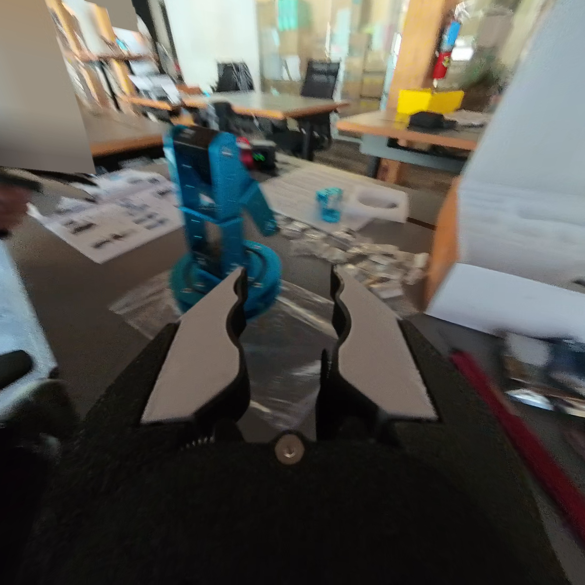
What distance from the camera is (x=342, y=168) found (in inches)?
121.47

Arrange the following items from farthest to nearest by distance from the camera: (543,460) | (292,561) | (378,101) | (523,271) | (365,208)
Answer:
(378,101), (365,208), (523,271), (543,460), (292,561)

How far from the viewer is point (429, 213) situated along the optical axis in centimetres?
53.3

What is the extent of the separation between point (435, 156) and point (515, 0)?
166.84 inches

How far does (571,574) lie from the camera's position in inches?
6.30

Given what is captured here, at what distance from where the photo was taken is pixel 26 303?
4.556 ft

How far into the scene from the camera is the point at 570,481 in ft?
0.603

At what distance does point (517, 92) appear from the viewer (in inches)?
11.68

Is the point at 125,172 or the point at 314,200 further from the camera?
the point at 125,172

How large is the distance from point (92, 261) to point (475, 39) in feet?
15.599

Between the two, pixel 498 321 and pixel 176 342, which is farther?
pixel 498 321

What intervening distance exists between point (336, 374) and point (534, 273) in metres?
0.388

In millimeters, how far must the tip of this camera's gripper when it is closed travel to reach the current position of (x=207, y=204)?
127

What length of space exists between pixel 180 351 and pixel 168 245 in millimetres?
422

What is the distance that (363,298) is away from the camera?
4.09 inches

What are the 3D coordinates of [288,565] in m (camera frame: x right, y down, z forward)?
(-0.001, 0.042, 0.038)

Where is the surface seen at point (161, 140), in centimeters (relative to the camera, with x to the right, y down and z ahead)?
(-59.2, -68.6, 110.5)

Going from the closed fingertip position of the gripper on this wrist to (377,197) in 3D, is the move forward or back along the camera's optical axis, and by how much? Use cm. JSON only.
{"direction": "forward", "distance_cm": 41.2}

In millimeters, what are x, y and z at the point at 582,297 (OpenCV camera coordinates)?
(272, 4, 230)

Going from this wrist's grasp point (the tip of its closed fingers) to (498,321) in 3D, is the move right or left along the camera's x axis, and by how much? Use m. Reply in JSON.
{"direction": "right", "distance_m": 0.238}

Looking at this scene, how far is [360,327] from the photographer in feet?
0.293

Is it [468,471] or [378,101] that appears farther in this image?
[378,101]

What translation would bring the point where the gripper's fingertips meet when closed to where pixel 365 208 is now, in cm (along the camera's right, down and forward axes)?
(15.2, -15.8, 35.3)

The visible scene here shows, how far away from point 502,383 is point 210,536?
320 mm

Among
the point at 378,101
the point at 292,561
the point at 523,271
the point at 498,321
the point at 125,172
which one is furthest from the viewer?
the point at 378,101

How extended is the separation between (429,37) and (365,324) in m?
2.788

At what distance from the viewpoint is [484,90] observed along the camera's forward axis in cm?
365.9
